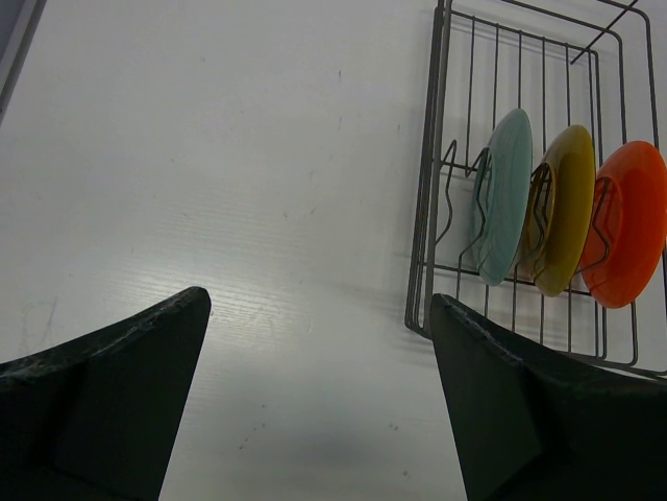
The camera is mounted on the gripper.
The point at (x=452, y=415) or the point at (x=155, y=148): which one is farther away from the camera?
point at (x=155, y=148)
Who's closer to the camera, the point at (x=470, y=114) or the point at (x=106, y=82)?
point at (x=106, y=82)
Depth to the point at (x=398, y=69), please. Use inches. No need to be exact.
18
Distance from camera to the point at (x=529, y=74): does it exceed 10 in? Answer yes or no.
Yes
